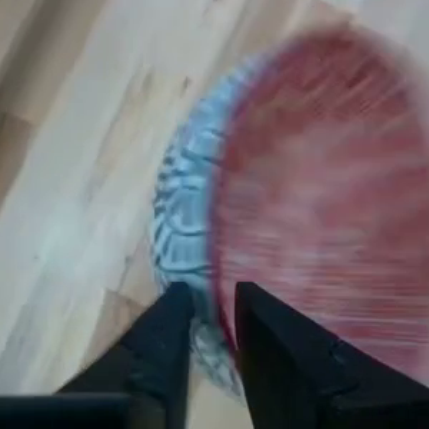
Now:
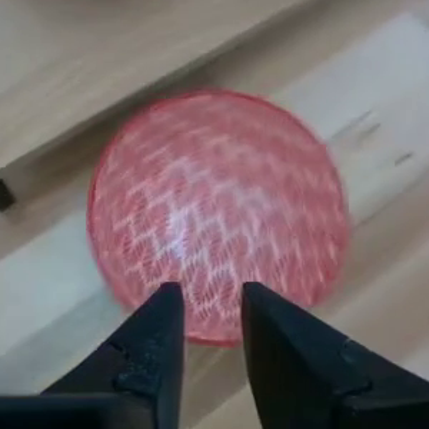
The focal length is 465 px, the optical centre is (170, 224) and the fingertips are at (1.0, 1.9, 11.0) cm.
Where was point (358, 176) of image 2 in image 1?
[158, 122]
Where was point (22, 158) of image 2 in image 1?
out of view
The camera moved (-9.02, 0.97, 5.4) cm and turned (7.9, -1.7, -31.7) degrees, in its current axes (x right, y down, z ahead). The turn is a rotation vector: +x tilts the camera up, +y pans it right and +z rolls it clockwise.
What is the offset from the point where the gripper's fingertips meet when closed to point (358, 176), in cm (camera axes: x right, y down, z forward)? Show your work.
Same point in image 1: (158, 122)
Lens distortion: small
With the camera's turn undone = (158, 122) rotated by (-7.9, 1.7, 31.7) degrees = (208, 197)
Shift in x = 208 - 358 = -150 px
Pixels from centre = 208 - 170 = 38 px
Depth = (focal length * move right - pixels from centre * move ahead) / shift = (465 * (-9.02) - 38 * 5.4) / (-150) = (-4194.3 - 205.2) / (-150) = -4399.5 / (-150) = 29.3 cm
Right of the camera = (x - centre x) * depth / focal length = (358 - 170) * 29.3 / 465 = 11.8 cm
Down from the camera = (y - centre y) * depth / focal length = (176 - 224) * 29.3 / 465 = -3.0 cm
Offset = (right, down, depth) - fingertips = (11.8, -3.0, 29.3) - (1.0, 1.9, 11.0) = (10.8, -4.9, 18.3) cm
Between the fingers? no
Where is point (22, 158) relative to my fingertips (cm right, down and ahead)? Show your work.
Same point in image 1: out of view, so can't triangulate
Depth ≈ 22.7 cm
Right of the camera = (x - centre x) * depth / focal length = (22 - 170) * 22.7 / 465 = -7.2 cm
Down from the camera = (y - centre y) * depth / focal length = (158 - 224) * 22.7 / 465 = -3.2 cm
Offset = (right, down, depth) - fingertips = (-7.2, -3.2, 22.7) - (1.0, 1.9, 11.0) = (-8.2, -5.1, 11.7) cm
Between the fingers? no
